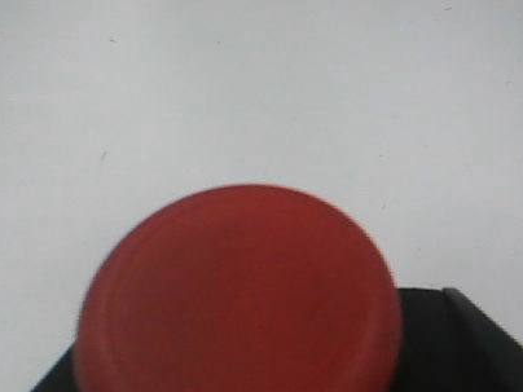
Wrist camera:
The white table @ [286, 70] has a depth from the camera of 21.6 centimeters.
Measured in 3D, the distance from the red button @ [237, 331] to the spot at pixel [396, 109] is 13.7 centimeters.
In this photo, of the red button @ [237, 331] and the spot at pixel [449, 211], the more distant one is the spot at pixel [449, 211].
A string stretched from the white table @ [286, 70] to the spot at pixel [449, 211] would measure 7.7 centimeters.
